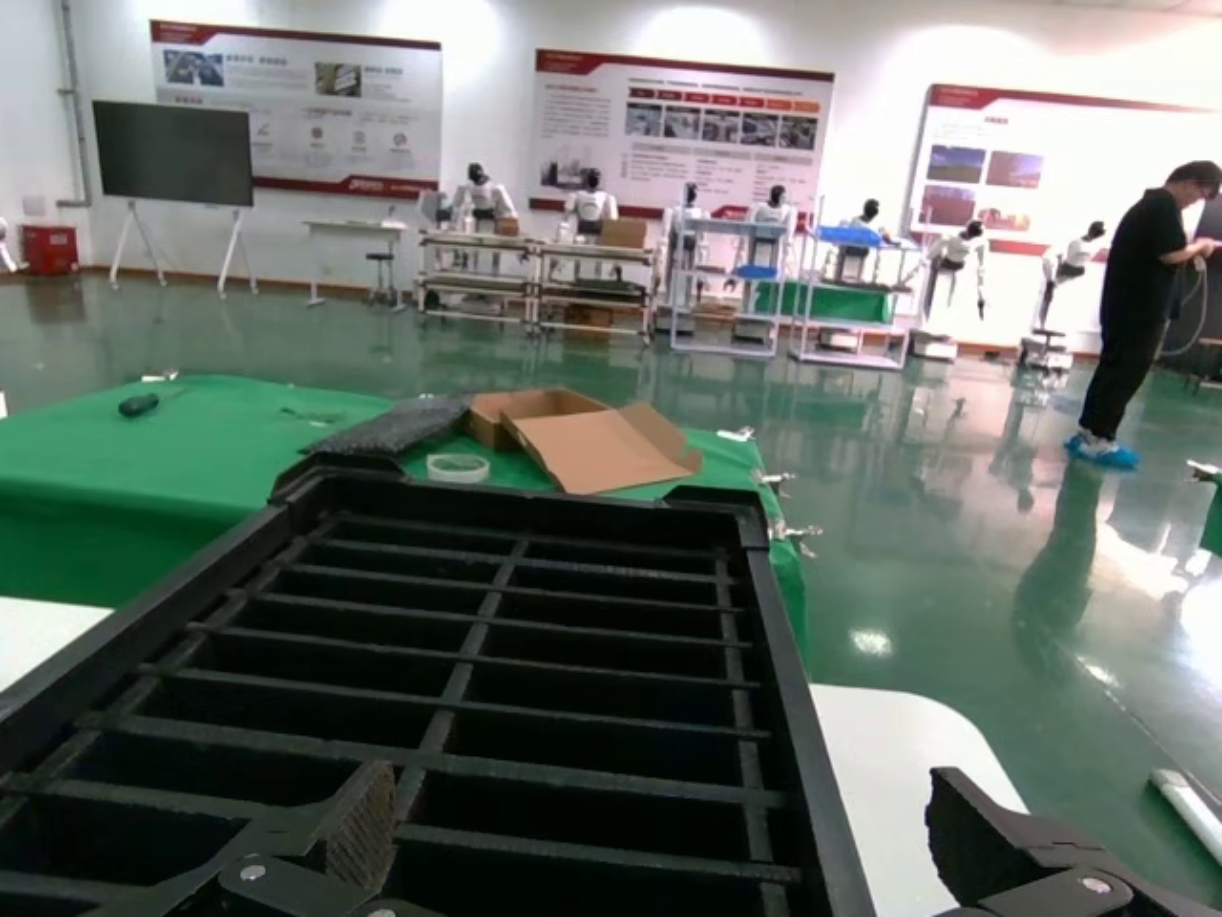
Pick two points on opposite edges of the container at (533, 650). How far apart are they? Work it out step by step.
Physical size ≈ 33.2 cm
Edge pixels: (16, 685), (806, 685)
Size in the image = 806 - 16 = 790 px
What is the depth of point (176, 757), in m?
0.310
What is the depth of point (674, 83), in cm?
657.9
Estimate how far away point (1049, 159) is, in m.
6.311
